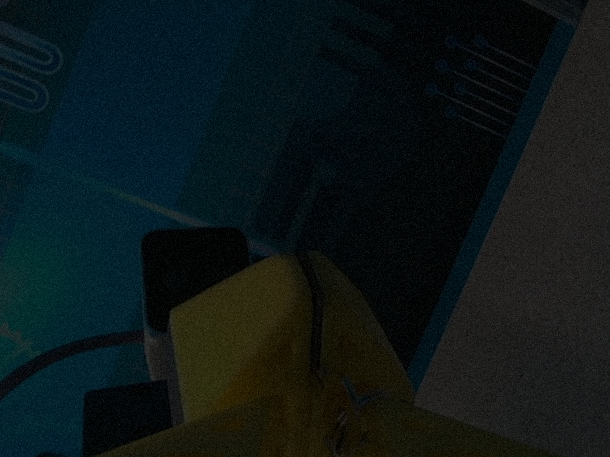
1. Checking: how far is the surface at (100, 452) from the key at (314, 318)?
~3.5 inches
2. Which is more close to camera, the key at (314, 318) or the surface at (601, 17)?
the key at (314, 318)
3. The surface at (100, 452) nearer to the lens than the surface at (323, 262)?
no
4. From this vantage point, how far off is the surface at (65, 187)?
~26.4 inches
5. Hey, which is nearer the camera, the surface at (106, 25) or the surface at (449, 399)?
the surface at (449, 399)
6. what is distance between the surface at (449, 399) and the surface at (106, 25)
~25.9 inches
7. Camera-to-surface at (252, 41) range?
~26.7 inches
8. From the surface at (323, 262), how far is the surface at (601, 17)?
~25.8 inches
